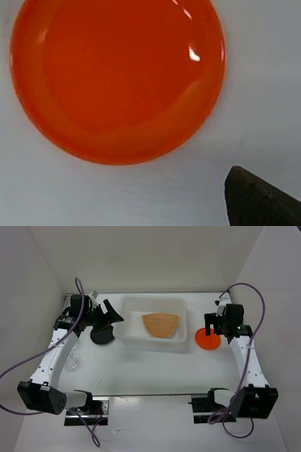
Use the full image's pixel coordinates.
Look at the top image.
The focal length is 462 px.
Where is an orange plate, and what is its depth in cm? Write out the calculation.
Position in the image: (117, 55)
Edge pixels: (11, 56), (225, 56)
Apparent size = 225 - 11 = 214 px
Actual size: about 15.5 cm
Distance = focal length * actual size / apparent size = 462 * 15.5 / 214 = 33.5 cm
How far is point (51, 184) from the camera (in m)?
0.34
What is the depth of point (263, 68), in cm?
34.7
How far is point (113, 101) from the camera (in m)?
0.34
